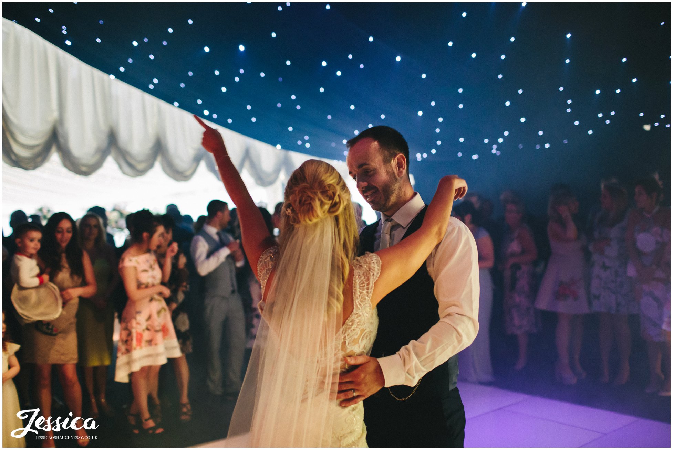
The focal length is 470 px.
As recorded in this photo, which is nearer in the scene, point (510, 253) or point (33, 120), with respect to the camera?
point (33, 120)

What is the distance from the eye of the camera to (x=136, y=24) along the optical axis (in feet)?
10.8

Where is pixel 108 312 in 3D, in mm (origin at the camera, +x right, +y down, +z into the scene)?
(-1662, 640, 3438)

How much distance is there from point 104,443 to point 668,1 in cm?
511

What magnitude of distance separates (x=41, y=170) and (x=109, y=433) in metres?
1.92

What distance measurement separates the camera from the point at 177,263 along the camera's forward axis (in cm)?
375

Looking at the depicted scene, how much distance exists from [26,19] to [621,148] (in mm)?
4748

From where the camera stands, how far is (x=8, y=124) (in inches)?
125

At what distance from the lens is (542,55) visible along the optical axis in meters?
4.02

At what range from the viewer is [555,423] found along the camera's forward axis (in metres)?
3.60

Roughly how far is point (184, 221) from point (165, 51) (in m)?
1.45

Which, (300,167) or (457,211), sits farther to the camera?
(457,211)

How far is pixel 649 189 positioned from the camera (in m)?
3.78

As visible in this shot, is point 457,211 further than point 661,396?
Yes

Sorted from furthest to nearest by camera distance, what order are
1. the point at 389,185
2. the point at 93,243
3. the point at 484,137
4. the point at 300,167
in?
the point at 484,137 > the point at 93,243 > the point at 389,185 > the point at 300,167

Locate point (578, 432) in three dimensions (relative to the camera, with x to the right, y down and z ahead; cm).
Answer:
(176, 151, 342)

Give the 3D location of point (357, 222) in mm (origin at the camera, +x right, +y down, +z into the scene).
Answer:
(75, -9, 1674)

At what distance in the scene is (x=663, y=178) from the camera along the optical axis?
3814 millimetres

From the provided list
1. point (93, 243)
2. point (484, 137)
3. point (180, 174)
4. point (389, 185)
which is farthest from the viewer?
point (484, 137)

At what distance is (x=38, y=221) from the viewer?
328 centimetres

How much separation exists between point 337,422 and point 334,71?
11.3 feet

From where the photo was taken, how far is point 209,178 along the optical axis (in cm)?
437

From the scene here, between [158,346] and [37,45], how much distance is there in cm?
229
